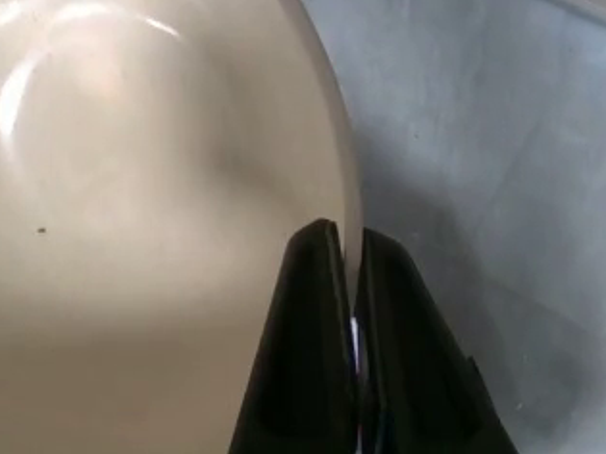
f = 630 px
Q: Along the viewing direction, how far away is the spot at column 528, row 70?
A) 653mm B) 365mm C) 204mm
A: A
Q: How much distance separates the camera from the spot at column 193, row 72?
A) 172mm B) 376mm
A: A
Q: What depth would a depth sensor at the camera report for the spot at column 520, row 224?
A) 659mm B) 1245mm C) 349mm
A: A
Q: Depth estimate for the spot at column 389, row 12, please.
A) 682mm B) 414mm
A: A
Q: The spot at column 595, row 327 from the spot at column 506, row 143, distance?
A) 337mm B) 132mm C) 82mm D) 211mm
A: D
